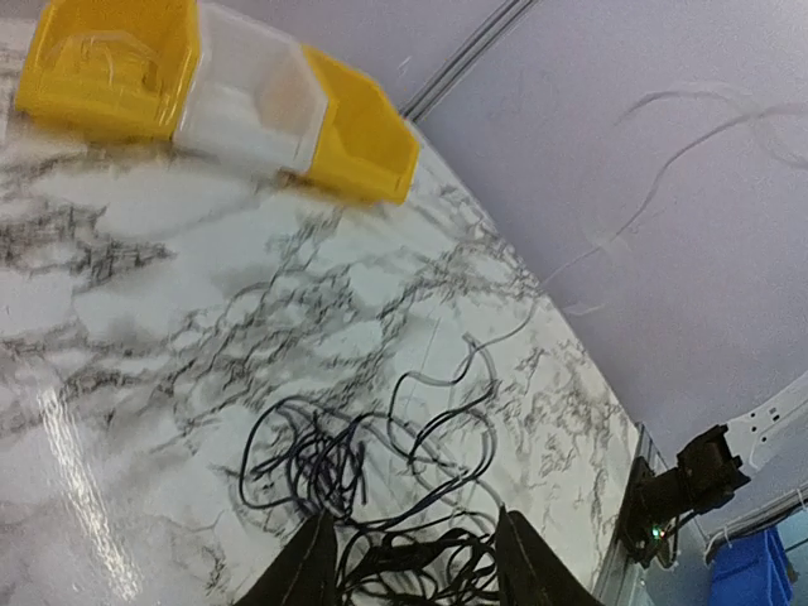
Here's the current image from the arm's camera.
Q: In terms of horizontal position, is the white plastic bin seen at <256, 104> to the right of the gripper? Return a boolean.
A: False
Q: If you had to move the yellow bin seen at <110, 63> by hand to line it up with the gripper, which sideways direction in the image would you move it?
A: Right
